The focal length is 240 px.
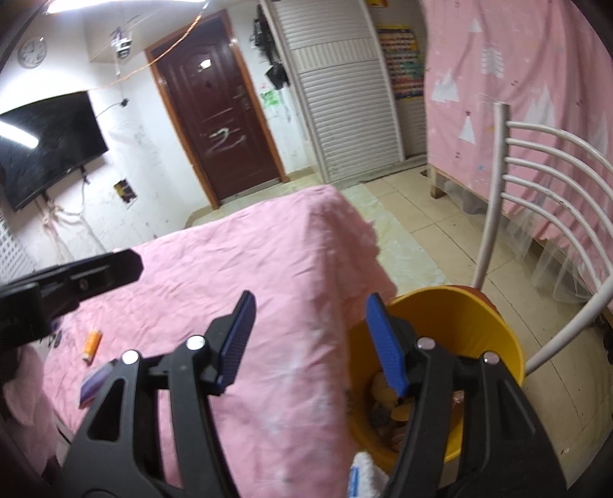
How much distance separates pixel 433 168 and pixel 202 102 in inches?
85.08

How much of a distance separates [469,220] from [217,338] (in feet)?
5.123

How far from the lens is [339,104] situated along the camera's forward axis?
1571mm

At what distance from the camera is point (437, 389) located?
0.174ft

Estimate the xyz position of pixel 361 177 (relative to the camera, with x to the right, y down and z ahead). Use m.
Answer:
(0.442, -0.552, 1.944)

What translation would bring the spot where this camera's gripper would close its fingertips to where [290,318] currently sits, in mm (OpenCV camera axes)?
(-16, 20, 40)

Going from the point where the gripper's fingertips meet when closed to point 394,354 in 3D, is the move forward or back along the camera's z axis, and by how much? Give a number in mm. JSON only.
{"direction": "back", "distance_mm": 55}

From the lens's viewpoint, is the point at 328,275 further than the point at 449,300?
No

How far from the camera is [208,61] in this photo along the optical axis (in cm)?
164.8

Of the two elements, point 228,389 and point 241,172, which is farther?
point 241,172

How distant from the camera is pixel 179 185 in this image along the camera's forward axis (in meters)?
2.248

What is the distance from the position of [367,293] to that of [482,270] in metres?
0.358

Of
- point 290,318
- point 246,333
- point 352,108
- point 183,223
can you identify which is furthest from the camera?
point 183,223

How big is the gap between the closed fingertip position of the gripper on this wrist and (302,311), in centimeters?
4.5

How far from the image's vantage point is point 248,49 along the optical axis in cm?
161.6

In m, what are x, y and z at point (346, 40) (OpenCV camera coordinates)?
(0.274, -1.508, 1.272)

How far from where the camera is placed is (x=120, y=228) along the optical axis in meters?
1.248

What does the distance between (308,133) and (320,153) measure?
19.0 cm

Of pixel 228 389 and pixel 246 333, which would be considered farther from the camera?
pixel 228 389

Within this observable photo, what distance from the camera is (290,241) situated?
24.2cm

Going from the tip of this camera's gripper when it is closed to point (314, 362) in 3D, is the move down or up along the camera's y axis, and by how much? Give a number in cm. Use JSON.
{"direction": "down", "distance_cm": 4.3}

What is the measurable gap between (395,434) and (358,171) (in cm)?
190.7

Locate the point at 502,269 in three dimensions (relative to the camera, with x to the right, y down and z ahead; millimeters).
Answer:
(966, 137, 894)

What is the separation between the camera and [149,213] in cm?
166.9

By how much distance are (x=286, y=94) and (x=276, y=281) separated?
1.982 m

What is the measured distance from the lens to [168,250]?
1.119 ft

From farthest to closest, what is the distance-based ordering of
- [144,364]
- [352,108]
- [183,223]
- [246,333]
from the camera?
[183,223]
[352,108]
[246,333]
[144,364]
